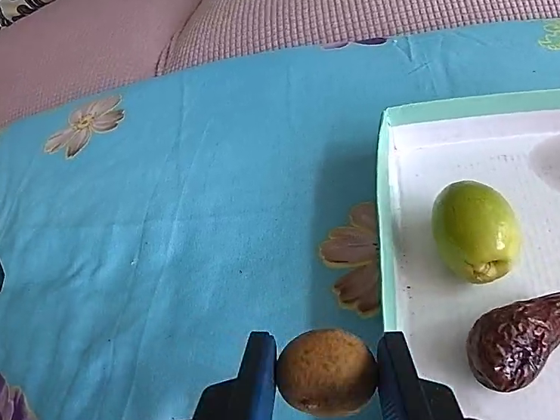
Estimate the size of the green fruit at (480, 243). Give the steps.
Real size ≈ 4.6 cm
Endpoints: (458, 182), (493, 279)
Size in pixels = sqrt((493 - 458)^2 + (279 - 182)^2) = 103 px
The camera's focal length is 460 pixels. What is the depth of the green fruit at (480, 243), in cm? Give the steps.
Depth = focal length * real size / size in pixels = 460 * 4.6 / 103 = 20.5 cm
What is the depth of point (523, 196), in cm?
23.3
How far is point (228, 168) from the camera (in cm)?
30.0
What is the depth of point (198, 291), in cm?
24.7
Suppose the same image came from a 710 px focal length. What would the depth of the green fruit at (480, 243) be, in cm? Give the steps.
Depth = focal length * real size / size in pixels = 710 * 4.6 / 103 = 31.7 cm
